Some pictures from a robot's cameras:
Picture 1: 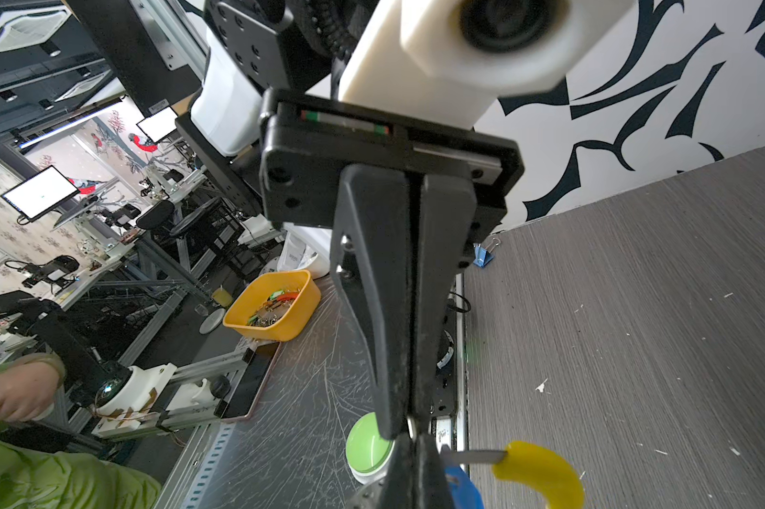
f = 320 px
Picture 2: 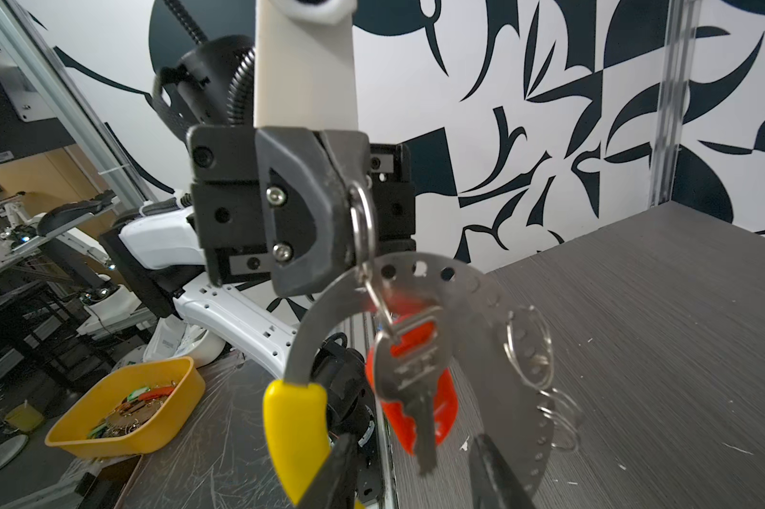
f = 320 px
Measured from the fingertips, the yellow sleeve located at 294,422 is 0.03 metres away.
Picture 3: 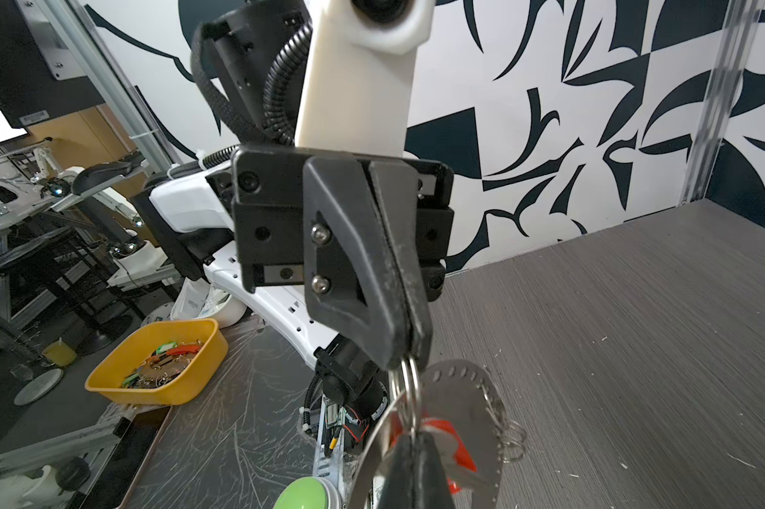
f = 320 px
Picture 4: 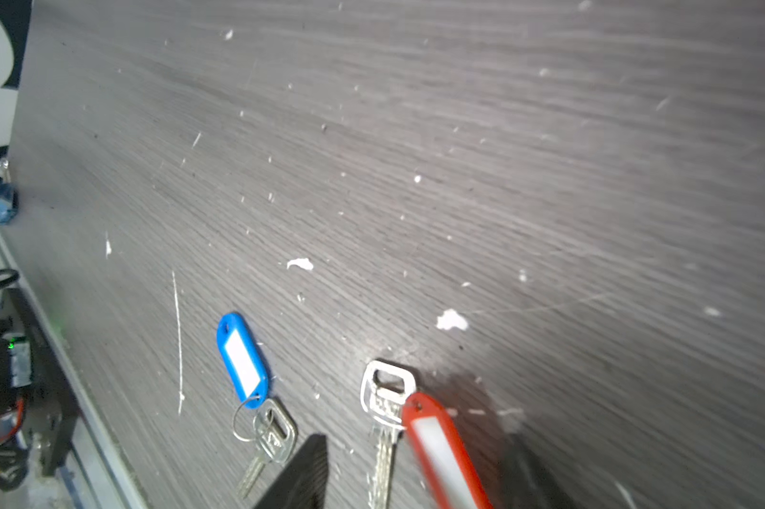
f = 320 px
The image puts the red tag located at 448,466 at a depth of 0.10 metres.
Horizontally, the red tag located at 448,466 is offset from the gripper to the right.
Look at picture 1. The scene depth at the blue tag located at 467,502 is 0.07 metres.
